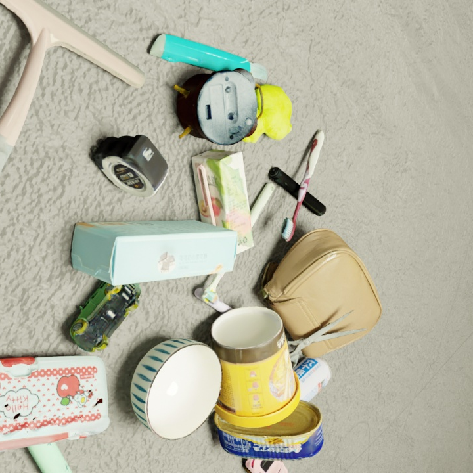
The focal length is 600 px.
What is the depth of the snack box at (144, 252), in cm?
65.7
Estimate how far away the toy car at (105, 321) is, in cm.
64.4
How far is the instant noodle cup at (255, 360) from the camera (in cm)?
77.8
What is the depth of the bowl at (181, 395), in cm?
71.6
